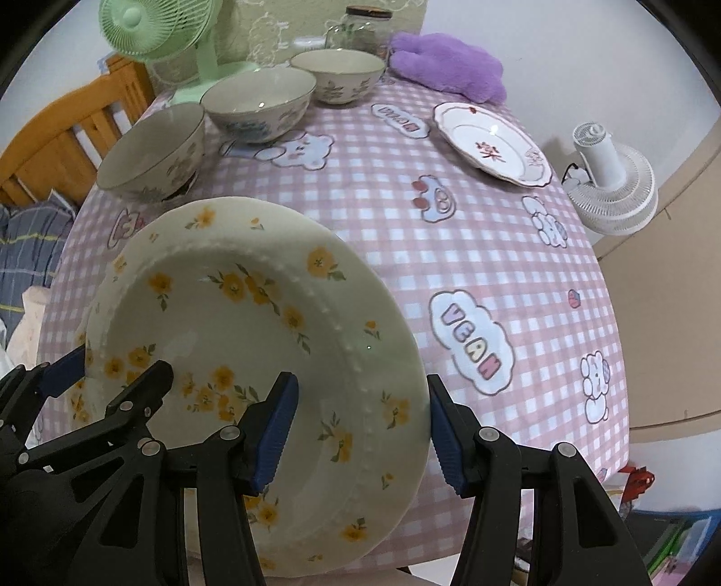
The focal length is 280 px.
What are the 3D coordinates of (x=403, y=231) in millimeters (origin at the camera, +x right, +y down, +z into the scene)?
(40, -68, 237)

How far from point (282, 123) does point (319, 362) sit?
0.235m

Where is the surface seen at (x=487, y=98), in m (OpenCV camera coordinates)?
(0.233, -0.381, 0.353)

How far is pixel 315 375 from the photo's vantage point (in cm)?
11.9

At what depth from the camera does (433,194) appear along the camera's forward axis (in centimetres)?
25.9

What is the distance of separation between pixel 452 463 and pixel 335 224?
204 mm

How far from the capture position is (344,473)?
10.3cm

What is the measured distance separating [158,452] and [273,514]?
7.7 cm

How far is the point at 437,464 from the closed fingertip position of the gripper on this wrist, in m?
0.104

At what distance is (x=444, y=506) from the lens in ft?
0.527

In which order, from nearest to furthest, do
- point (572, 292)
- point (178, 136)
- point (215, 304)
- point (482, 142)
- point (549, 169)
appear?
1. point (215, 304)
2. point (178, 136)
3. point (572, 292)
4. point (549, 169)
5. point (482, 142)

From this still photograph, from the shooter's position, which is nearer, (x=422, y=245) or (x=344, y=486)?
(x=344, y=486)

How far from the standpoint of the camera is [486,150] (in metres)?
0.299

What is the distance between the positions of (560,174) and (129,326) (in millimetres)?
1017

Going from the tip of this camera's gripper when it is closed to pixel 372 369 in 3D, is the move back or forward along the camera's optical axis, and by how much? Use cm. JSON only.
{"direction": "back", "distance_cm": 2.7}

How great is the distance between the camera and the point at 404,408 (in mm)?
99

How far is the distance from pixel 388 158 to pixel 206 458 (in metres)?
0.303

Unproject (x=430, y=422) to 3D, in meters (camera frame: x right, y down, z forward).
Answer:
(0.027, 0.043, 0.097)

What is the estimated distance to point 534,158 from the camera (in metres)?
0.287

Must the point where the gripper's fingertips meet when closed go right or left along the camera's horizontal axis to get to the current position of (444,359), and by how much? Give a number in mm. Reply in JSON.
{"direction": "right", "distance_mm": 64}

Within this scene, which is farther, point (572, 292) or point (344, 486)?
point (572, 292)

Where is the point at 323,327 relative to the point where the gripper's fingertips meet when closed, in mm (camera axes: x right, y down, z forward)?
(-15, -29, -20)

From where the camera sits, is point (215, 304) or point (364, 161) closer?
point (215, 304)

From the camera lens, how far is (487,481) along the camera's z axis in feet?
0.183

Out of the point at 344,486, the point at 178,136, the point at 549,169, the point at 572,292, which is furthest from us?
the point at 549,169

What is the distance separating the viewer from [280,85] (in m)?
0.236

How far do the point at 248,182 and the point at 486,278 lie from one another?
24.4 centimetres
